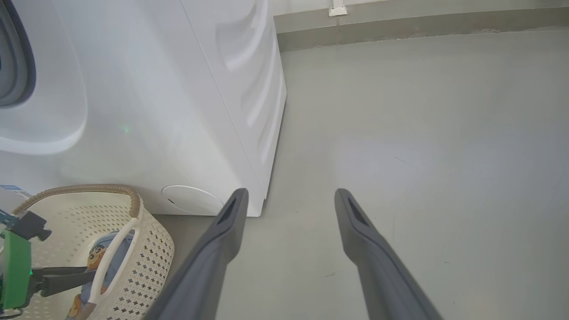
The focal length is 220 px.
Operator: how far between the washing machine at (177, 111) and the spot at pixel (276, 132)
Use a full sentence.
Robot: distance from the washing machine at (177, 111) to the spot at pixel (276, 132) is roughly 30.0 cm
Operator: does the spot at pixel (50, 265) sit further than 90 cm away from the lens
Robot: no
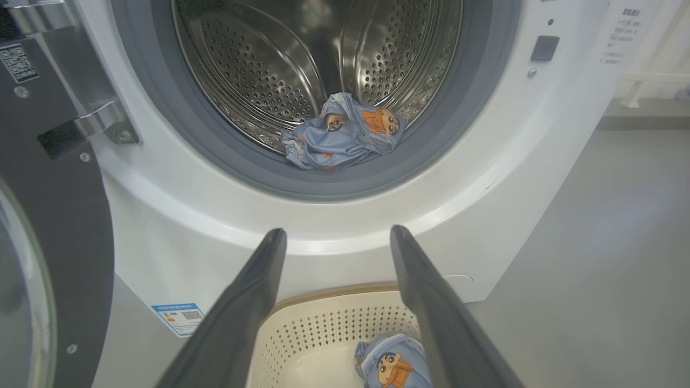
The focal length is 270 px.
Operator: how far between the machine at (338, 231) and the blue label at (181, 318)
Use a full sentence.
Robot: distance from the machine at (338, 231) to the blue label at (181, 318) is roughly 29.1 cm
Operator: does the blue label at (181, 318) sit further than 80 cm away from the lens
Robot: no
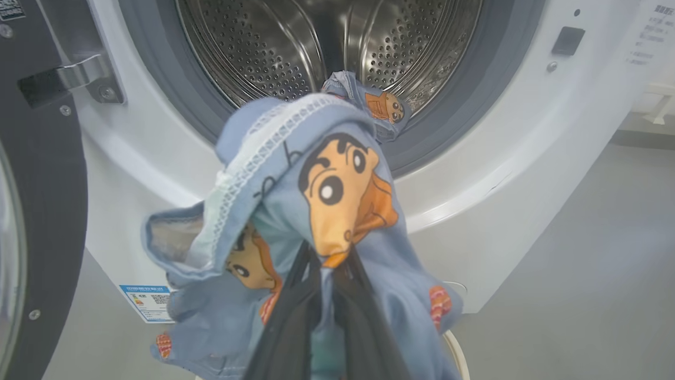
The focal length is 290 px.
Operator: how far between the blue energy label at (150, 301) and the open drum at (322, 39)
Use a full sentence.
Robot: distance from the blue energy label at (150, 301) to the open drum at (322, 39) is roughly 52.2 cm
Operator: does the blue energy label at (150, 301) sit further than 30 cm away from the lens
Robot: yes
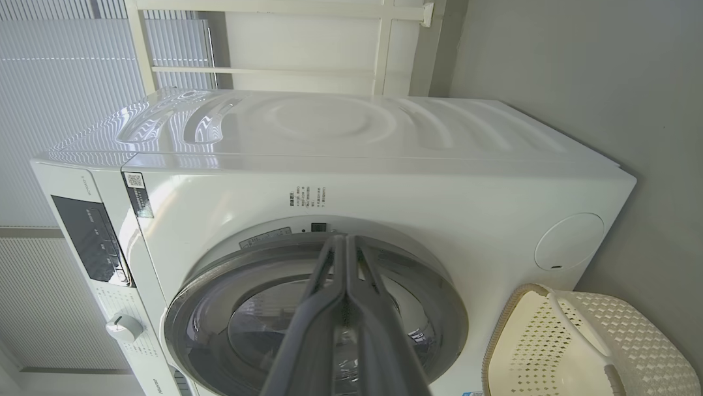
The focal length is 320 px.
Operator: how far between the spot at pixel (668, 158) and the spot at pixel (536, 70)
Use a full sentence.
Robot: distance from the spot at pixel (668, 158) to the spot at pixel (536, 70) is roughly 32.7 cm
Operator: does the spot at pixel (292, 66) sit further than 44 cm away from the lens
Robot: yes
